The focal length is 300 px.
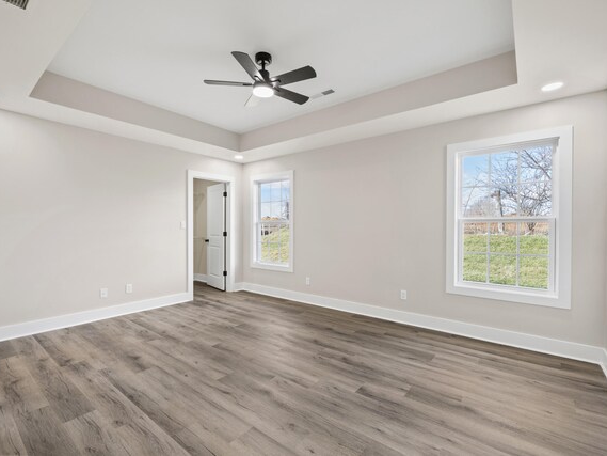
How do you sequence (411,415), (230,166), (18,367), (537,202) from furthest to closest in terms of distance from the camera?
(230,166) > (537,202) > (18,367) > (411,415)

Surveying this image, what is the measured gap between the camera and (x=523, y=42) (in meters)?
2.15

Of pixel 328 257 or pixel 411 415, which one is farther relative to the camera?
pixel 328 257

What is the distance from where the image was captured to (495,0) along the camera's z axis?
2.23m

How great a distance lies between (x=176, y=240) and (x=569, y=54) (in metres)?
5.21

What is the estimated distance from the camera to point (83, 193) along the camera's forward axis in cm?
390

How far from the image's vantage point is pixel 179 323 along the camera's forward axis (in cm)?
396

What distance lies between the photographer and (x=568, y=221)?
302cm

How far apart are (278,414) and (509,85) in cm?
346

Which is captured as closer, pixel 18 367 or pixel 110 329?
pixel 18 367

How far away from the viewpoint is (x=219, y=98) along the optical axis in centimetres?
386

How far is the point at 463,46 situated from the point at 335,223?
8.93 feet

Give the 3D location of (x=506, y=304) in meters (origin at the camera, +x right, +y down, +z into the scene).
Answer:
(2.24, 0.85, 3.34)

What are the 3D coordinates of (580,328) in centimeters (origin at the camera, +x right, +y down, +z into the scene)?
(272, 98, 298)

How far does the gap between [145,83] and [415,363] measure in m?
4.24

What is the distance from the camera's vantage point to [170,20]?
240cm

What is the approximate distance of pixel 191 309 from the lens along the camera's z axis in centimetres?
464

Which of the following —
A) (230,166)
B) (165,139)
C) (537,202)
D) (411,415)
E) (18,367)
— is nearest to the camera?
(411,415)

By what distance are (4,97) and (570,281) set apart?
6.07m

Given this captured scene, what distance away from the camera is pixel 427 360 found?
2909mm

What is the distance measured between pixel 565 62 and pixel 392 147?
1959 mm

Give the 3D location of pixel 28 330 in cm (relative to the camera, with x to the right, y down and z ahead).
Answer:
(-328, 122, 343)

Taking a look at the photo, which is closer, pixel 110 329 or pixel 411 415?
pixel 411 415
